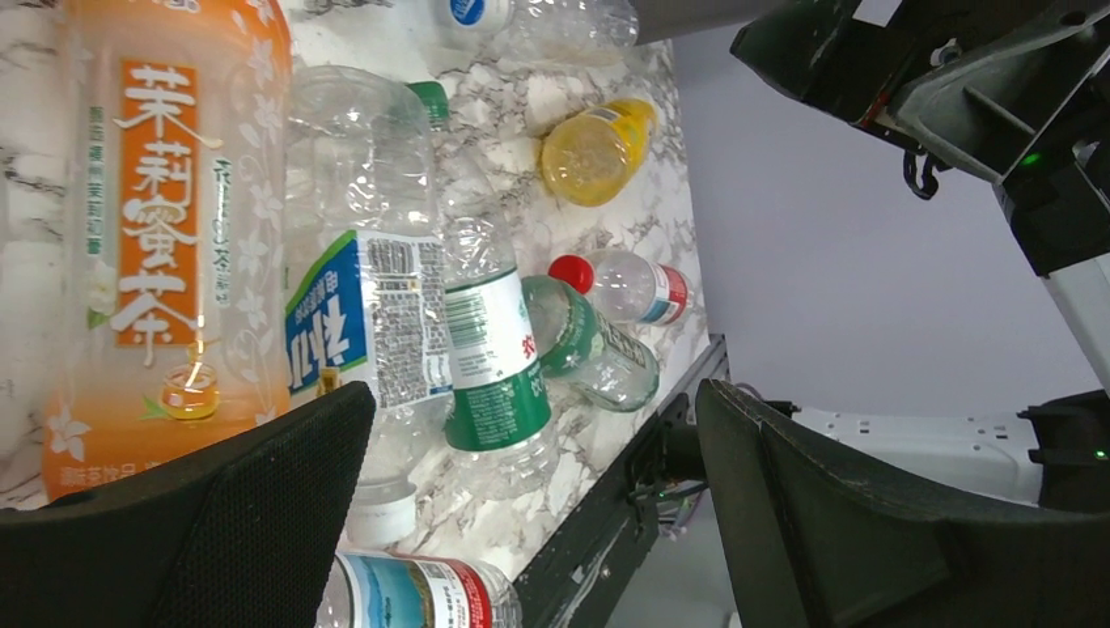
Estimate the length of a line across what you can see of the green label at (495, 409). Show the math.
Actual span ≈ 3.5 cm
Endpoints: (487, 385), (508, 445)
Span in the image = sqrt((508 - 487)^2 + (445 - 385)^2) = 64 px
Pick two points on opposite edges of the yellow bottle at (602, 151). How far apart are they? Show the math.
Actual span ≈ 6.1 cm
Endpoints: (583, 113), (621, 188)
Span in the image = sqrt((621 - 583)^2 + (188 - 113)^2) = 84 px
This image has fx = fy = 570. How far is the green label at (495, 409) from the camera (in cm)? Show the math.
Depth = focal length * actual span / span in the image = 570 * 3.5 / 64 = 31.2 cm
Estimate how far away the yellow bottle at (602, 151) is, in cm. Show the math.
Depth = focal length * actual span / span in the image = 570 * 6.1 / 84 = 41.4 cm
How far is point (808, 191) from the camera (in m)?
0.785
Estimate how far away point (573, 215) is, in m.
0.500
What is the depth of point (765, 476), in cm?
10.3
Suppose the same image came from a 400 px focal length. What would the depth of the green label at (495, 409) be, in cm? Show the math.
Depth = focal length * actual span / span in the image = 400 * 3.5 / 64 = 21.9 cm
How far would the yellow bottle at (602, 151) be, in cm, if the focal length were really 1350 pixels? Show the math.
Depth = focal length * actual span / span in the image = 1350 * 6.1 / 84 = 98.0 cm
